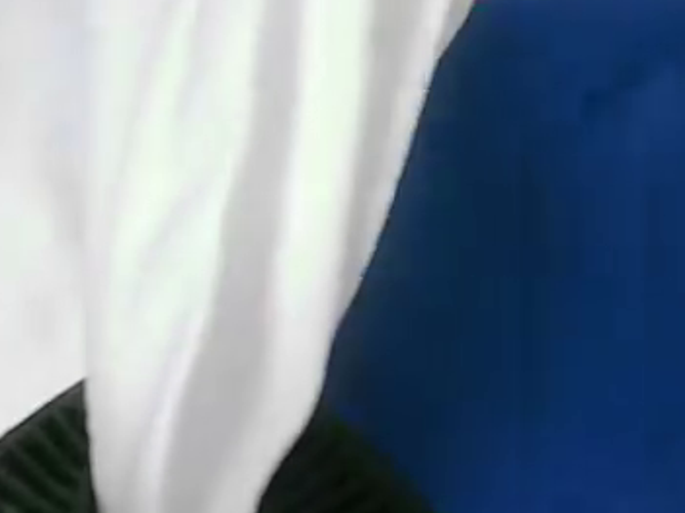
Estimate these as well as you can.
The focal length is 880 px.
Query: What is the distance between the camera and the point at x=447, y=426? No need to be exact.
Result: around 7 inches
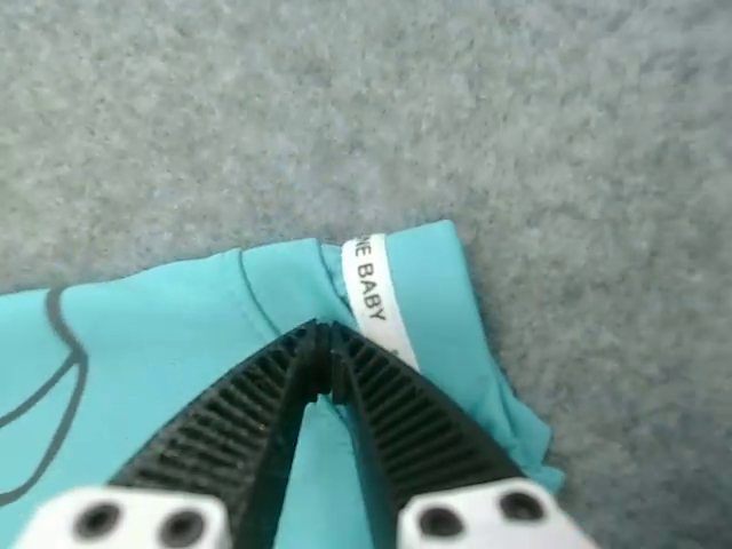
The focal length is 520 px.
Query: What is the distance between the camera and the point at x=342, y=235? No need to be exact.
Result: around 5 inches
